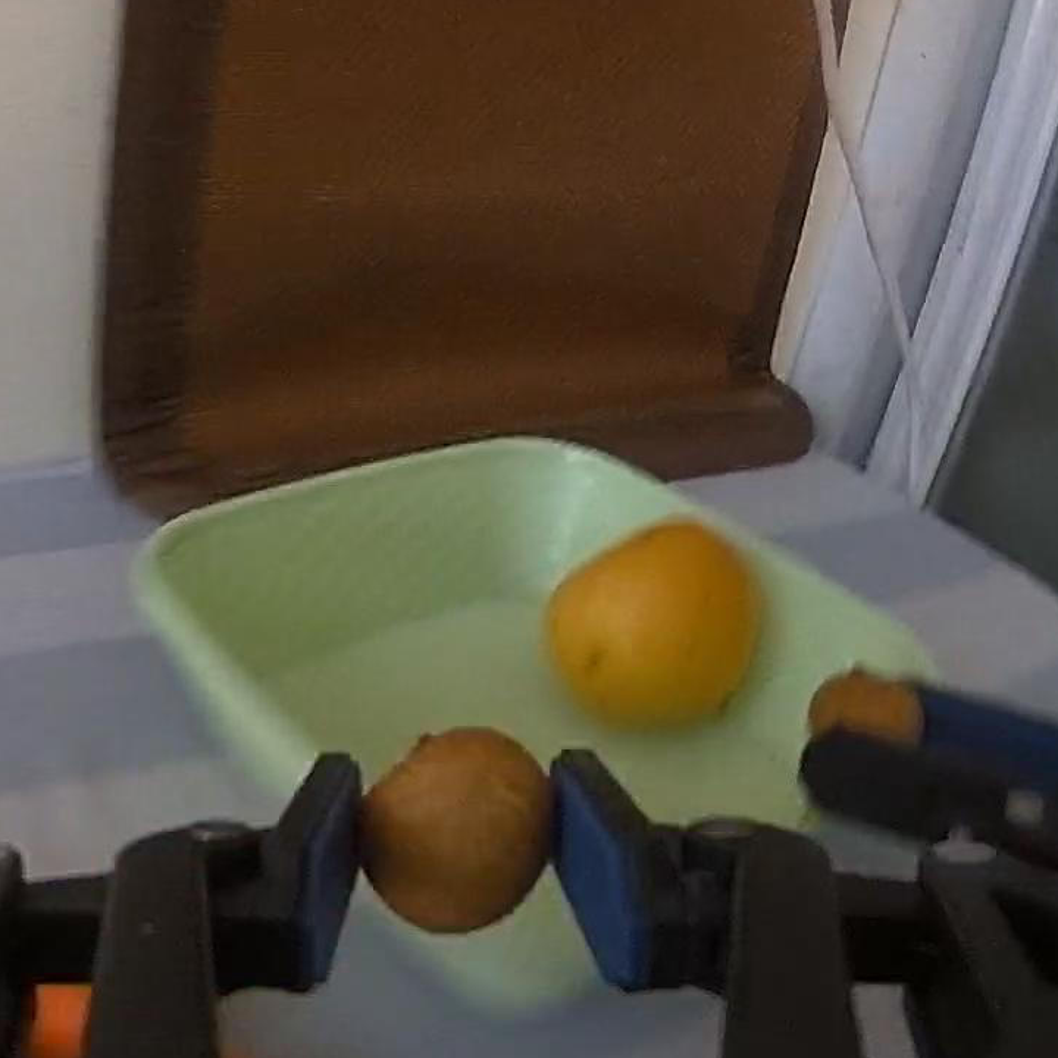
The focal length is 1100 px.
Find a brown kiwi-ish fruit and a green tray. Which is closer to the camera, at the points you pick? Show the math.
Brown kiwi-ish fruit: pixel (454, 847), depth ≈ 13.2 cm
Green tray: pixel (296, 575), depth ≈ 32.6 cm
Comparison: 13.2 < 32.6
Closer to the camera: brown kiwi-ish fruit
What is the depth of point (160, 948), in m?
0.079
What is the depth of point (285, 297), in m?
0.440
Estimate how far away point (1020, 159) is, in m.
0.518
